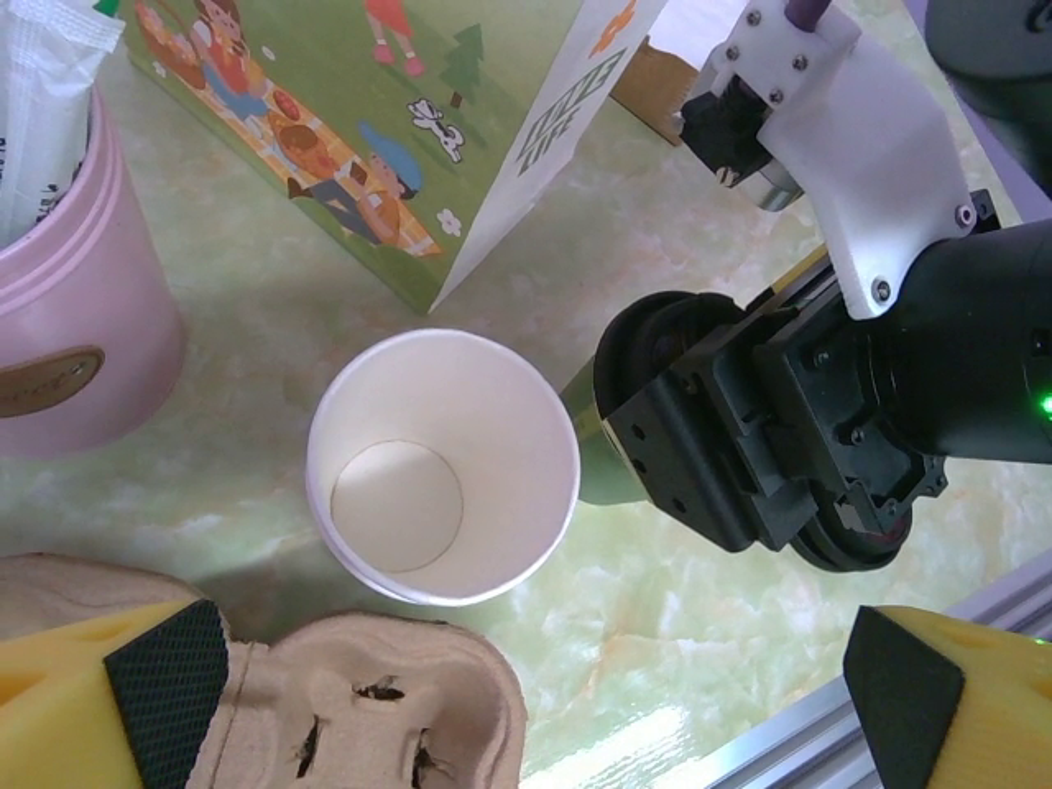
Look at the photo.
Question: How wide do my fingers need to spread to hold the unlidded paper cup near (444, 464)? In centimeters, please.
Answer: roughly 8.7 cm

